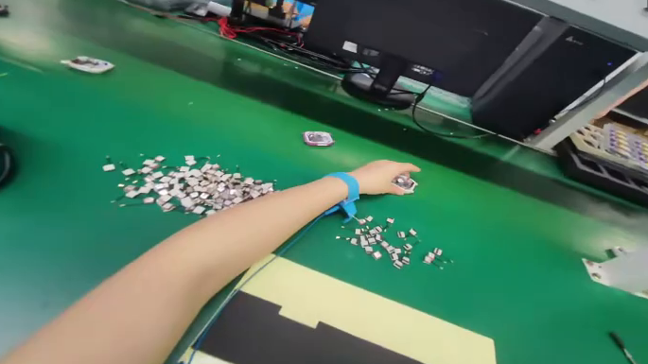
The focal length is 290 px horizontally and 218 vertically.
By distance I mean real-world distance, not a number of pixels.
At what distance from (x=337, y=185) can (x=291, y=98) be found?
1.806 feet

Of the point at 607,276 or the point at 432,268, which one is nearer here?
the point at 432,268

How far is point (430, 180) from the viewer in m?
0.486

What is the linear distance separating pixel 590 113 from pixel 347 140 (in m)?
0.587

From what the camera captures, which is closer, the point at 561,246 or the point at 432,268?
the point at 432,268

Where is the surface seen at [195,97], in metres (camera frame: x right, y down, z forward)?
(-0.215, -0.190, 0.503)

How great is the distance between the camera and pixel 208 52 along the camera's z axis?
2.495ft

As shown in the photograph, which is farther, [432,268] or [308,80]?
[308,80]

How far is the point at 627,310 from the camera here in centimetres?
42.9

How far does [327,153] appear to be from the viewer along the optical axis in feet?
1.627

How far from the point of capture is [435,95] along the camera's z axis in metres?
0.749

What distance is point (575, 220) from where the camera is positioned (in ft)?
1.678

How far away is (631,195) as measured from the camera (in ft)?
2.067

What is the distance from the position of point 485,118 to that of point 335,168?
0.454 meters

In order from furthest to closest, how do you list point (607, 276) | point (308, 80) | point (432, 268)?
point (308, 80) → point (607, 276) → point (432, 268)

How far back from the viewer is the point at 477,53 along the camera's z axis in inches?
21.62

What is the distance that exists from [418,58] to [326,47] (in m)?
0.226

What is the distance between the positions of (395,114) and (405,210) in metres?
0.299

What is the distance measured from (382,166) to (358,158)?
0.109 metres

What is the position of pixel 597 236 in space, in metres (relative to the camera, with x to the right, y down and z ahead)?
(0.483, 0.131, 0.499)

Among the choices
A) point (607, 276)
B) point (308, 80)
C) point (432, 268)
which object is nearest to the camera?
point (432, 268)

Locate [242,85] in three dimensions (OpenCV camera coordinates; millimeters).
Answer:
(-237, -369, 833)

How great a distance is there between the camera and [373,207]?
0.425 metres
